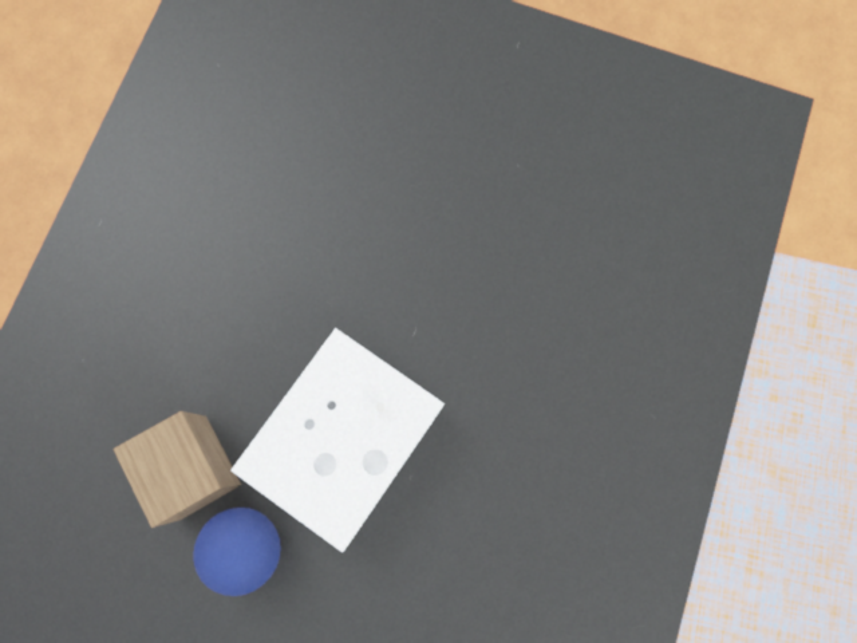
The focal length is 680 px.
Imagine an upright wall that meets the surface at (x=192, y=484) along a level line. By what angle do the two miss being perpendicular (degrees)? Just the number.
0

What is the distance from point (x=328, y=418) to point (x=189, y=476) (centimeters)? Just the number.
7

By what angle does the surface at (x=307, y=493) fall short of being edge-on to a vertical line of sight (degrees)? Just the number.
90

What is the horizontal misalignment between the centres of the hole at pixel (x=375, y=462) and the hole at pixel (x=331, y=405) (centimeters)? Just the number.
4

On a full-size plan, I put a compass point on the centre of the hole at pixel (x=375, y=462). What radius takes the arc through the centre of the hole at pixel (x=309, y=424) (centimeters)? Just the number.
4

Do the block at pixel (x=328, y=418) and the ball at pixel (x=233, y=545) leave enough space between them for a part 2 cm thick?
no

